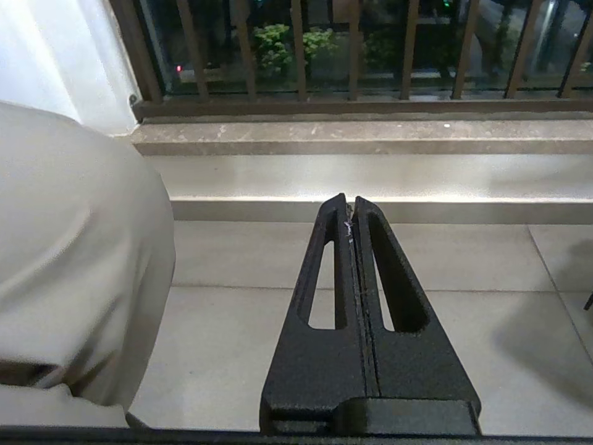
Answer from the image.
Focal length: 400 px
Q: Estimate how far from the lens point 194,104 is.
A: 104.6 centimeters
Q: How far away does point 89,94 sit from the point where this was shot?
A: 98.1 centimeters
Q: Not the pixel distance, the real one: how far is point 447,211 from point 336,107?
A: 41.1 centimeters
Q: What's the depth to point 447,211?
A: 108.3 centimeters
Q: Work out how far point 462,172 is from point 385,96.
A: 27.7 centimeters
